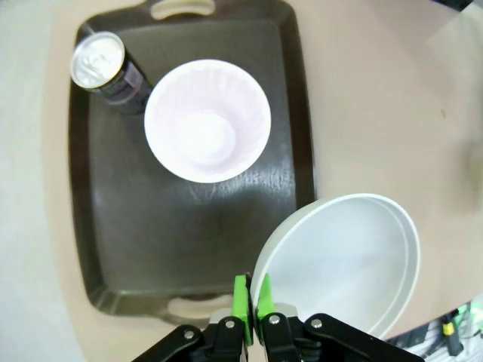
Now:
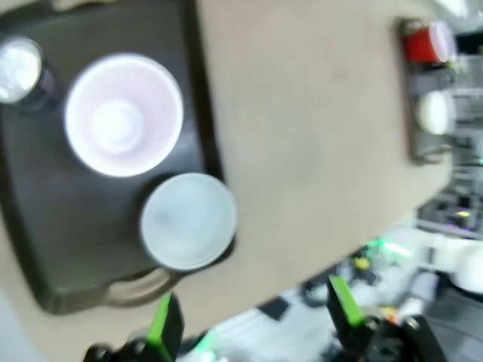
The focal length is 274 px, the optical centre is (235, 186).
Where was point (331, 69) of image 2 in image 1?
[438, 103]
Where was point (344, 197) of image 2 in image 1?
[442, 250]
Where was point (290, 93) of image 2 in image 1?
[394, 126]
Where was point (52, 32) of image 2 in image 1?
[148, 38]
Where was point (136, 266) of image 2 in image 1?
[206, 285]
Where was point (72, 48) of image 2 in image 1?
[167, 56]
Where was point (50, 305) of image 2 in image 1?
[99, 301]
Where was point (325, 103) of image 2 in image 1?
[431, 141]
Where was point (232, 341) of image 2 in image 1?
out of view
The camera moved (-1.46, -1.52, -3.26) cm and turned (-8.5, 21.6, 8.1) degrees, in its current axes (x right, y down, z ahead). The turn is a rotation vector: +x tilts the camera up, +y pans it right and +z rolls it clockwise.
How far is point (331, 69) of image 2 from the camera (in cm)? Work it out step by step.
In image 1: (438, 103)
Lens distortion: too large to triangulate
Depth by eye ≈ 45.3 cm
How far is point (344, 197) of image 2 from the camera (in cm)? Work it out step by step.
In image 1: (442, 250)
Lens distortion: too large to triangulate
Depth by eye ≈ 52.8 cm
